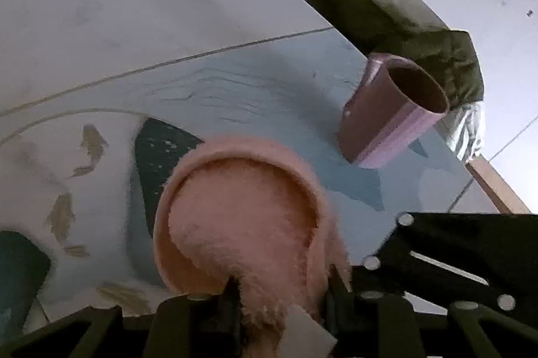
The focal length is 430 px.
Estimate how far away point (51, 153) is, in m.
0.285
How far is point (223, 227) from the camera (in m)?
0.125
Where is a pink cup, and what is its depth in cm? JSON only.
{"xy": [396, 101], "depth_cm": 36.4}
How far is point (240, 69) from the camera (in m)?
0.443
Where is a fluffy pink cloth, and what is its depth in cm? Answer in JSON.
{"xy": [241, 208], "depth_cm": 12.9}
